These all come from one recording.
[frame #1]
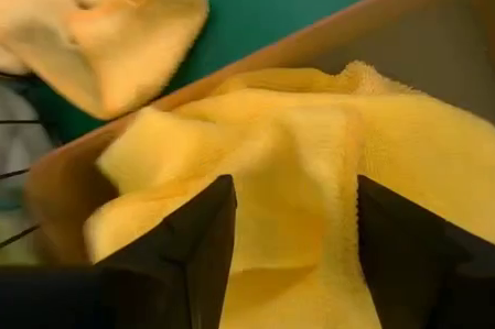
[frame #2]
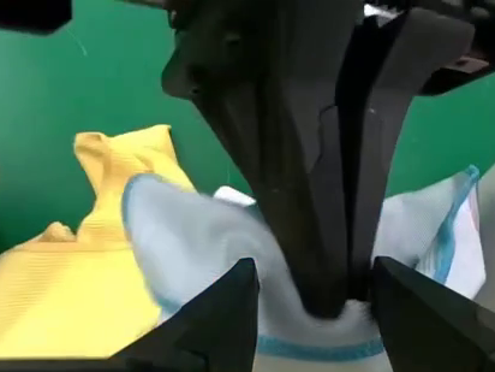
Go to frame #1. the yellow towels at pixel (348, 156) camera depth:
11 cm
